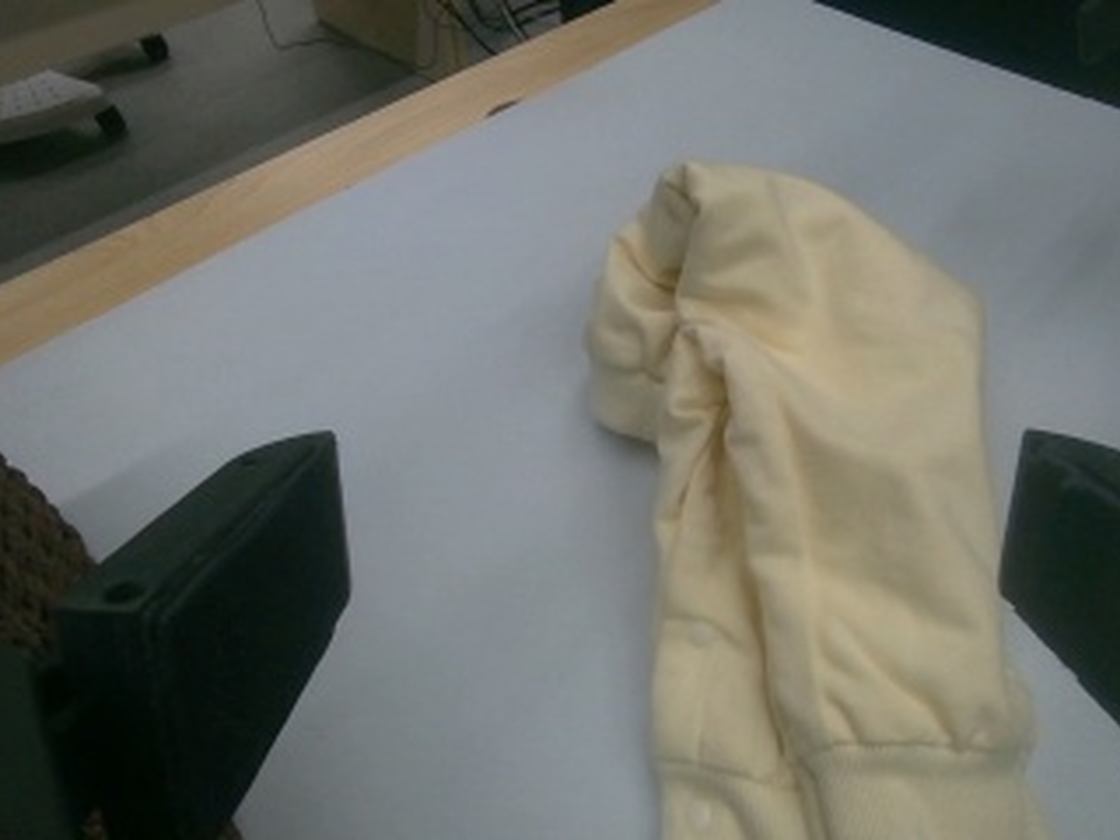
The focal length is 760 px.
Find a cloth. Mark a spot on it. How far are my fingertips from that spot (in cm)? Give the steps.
Where the fingertips would meet: at (664, 463), depth ≈ 11.2 cm
Cloth: at (782, 337), depth ≈ 26.2 cm
Forward = object depth - fingertip depth = 26.2 - 11.2 = 15.0 cm
Right of the fingertips ≈ 5.5 cm
Down from the fingertips ≈ -3.5 cm
Distance = √(forward² + right² + down²) = √(15.0² + 5.5² + (-3.5)²) = 16.4 cm
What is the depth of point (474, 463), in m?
0.314
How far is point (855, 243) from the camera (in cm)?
26.6
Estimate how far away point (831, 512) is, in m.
0.228
